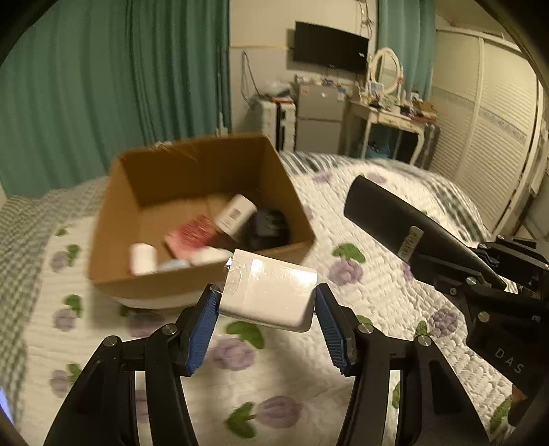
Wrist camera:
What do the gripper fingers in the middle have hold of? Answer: A white, rounded block-like object
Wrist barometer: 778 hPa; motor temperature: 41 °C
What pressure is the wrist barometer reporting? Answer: The wrist barometer reads 778 hPa.
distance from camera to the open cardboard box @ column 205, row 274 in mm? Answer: 173
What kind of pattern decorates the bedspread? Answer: Purple flowers with green leaves
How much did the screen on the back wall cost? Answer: I can't tell its price from a photo.
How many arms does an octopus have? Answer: Eight
